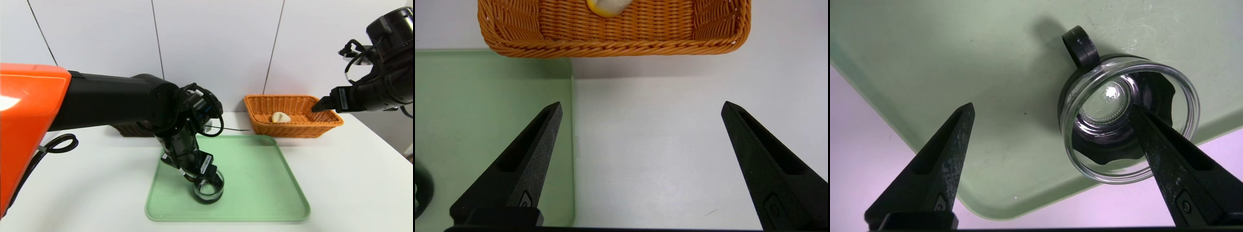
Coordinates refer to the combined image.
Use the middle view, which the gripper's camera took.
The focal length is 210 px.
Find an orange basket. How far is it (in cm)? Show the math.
Location: (608, 48)
Edges: (480, 29), (750, 29)
Span in the image = 750 - 480 = 270 px
Actual span ≈ 29.0 cm
Distance from the camera = focal length * actual span / span in the image = 210 * 29.0 / 270 = 22.6 cm
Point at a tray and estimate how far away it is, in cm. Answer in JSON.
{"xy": [480, 112], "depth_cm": 30.0}
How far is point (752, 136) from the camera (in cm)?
8.8
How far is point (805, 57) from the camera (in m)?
0.330
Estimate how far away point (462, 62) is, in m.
0.301
